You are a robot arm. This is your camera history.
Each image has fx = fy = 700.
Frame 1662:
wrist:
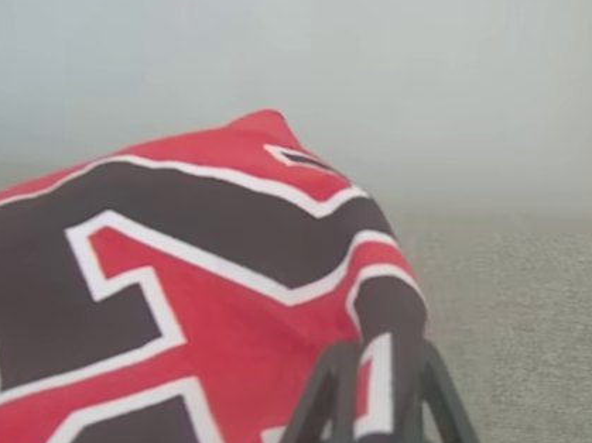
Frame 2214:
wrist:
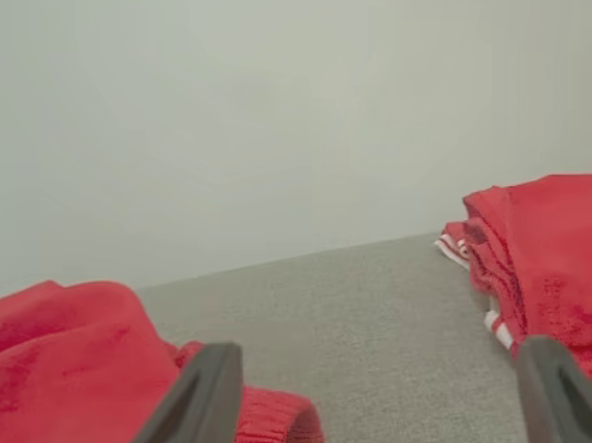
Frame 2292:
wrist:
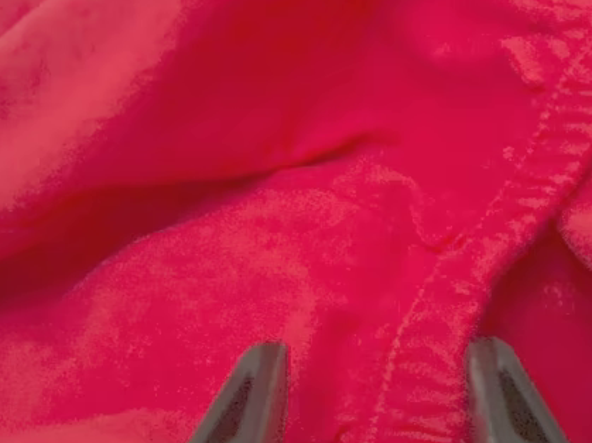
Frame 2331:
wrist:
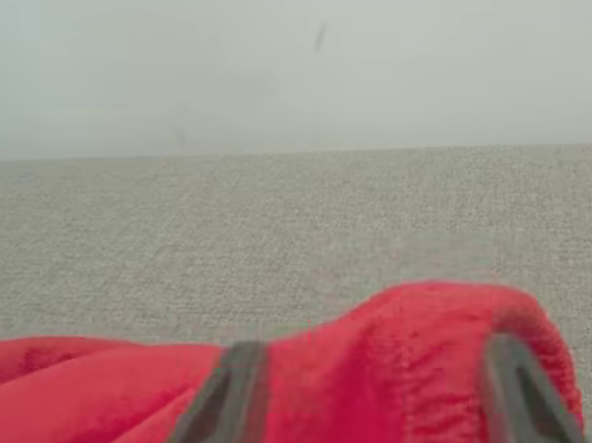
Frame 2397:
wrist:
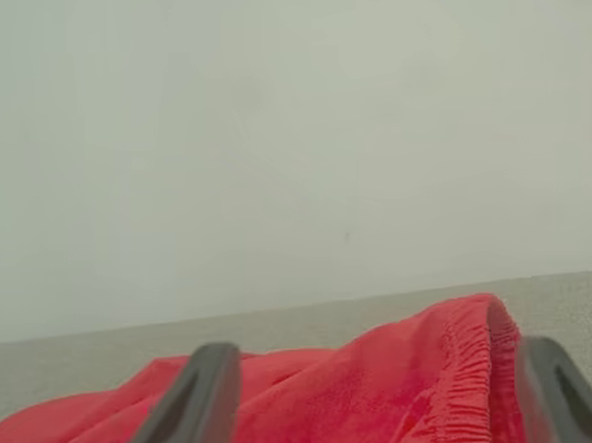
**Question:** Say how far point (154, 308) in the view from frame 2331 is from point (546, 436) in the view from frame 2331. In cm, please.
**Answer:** Approx. 19.9 centimetres.

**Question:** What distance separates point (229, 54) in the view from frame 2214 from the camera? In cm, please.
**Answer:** Approx. 60.9 centimetres.

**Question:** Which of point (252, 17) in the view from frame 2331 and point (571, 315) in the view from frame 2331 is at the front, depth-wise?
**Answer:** Point (571, 315) in the view from frame 2331.

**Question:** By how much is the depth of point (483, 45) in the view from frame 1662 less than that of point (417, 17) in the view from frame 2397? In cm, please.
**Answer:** 22.8 centimetres.

